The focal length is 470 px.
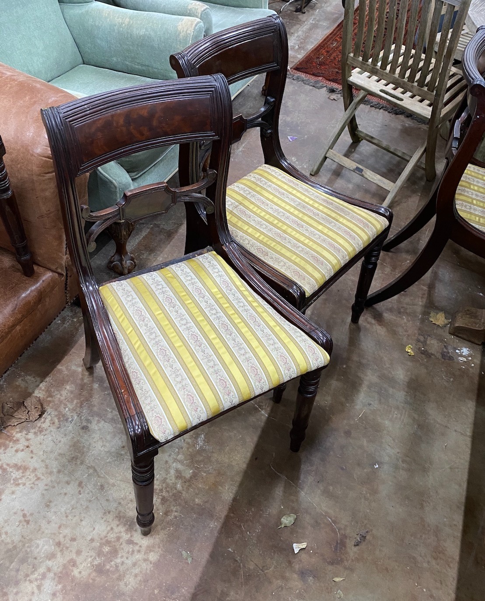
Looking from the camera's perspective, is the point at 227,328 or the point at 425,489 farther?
the point at 425,489

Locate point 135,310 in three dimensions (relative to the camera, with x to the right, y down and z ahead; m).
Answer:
(-0.26, 0.02, 1.14)

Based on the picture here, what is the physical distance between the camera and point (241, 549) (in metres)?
1.28

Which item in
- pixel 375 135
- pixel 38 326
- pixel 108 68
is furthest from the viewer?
pixel 375 135

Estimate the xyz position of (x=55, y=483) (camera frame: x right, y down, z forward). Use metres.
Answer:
(-0.54, 0.52, 1.35)

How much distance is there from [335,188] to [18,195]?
5.07ft

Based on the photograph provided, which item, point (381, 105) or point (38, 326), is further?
point (381, 105)

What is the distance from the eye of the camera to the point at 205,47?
1188mm

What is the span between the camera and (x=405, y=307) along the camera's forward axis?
6.24ft

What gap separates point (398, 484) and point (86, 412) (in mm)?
990

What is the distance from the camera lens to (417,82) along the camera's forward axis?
2.04m

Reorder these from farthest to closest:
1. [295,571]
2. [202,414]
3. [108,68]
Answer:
[108,68], [295,571], [202,414]

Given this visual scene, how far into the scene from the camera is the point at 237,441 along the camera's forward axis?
148 centimetres

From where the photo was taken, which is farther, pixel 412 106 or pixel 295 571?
pixel 412 106

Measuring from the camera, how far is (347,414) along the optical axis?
5.16ft

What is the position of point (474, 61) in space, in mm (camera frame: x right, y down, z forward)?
(625, -641, 1269)

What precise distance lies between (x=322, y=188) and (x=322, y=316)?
0.51 m

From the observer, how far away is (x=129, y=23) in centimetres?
194

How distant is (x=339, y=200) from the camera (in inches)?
60.6

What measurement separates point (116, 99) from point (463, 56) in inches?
37.4

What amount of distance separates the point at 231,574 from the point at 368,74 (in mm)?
2206

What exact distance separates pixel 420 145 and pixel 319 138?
578 mm

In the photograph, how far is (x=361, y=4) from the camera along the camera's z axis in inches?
78.0
